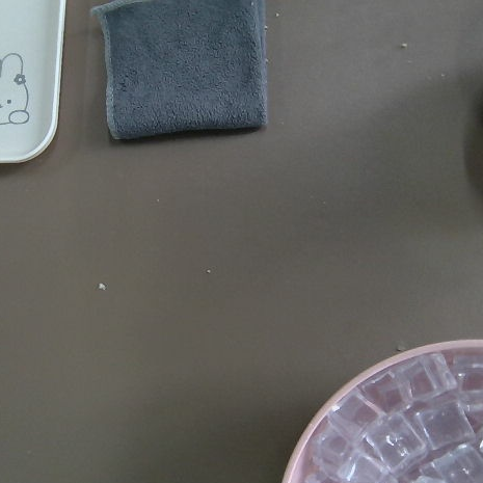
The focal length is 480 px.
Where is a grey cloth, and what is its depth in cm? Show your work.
Pixel: (186, 59)
Endpoints: (107, 70), (264, 65)
Size in the image = √((264 − 107)² + (70 − 65)²) = 157 px
Actual size ≈ 12.5 cm
Depth = focal length × actual size ÷ size in the image = 480 × 12.5 ÷ 157 = 38.2 cm
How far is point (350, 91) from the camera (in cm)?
35.6
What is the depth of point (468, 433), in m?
0.259
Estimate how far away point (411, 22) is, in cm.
35.5
